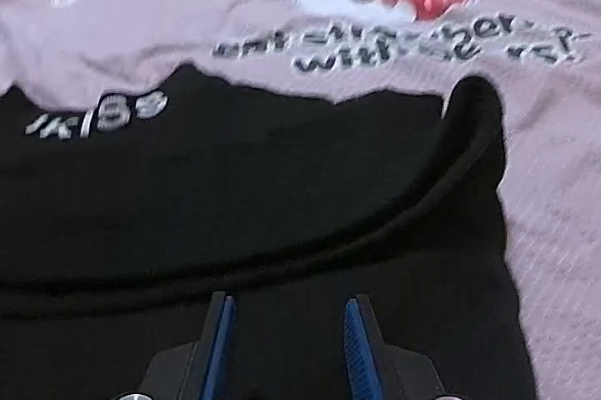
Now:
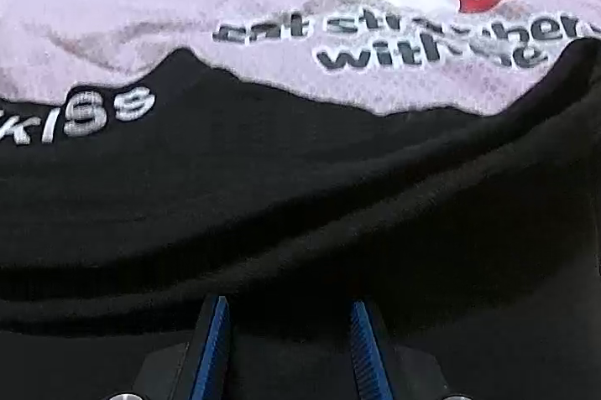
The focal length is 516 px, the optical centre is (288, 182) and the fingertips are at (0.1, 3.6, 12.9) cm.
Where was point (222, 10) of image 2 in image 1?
[220, 33]
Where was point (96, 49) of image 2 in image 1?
[120, 67]
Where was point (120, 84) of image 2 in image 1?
[140, 91]
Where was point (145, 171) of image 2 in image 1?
[158, 164]
